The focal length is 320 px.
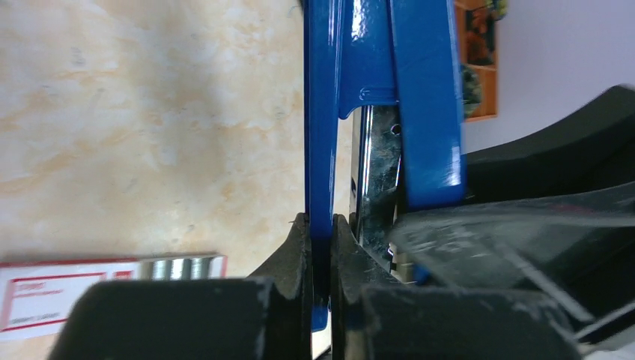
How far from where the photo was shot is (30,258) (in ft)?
0.589

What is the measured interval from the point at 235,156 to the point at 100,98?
4.01 inches

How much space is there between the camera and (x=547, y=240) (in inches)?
4.39

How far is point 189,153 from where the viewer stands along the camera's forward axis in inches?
9.52

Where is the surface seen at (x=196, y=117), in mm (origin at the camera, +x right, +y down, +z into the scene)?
(-96, -48, 245)

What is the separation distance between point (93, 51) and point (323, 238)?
0.629 feet

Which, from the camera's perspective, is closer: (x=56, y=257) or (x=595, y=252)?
(x=595, y=252)

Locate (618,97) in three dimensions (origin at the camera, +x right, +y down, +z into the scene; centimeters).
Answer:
(13.1, -3.6, 14.1)

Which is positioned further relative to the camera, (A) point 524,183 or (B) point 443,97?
(A) point 524,183

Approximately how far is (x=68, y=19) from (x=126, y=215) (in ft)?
0.398

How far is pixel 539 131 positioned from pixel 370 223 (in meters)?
0.097

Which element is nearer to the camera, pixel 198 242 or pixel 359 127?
pixel 359 127

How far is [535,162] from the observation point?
0.463 feet

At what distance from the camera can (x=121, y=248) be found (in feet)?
0.696

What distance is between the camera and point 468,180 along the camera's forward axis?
0.145 meters

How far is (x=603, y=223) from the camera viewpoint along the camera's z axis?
100 millimetres

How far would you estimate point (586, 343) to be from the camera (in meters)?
0.122

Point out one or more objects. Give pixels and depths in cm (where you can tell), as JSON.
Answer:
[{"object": "staples", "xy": [75, 289]}, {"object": "grey strip", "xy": [176, 267], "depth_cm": 23.5}]
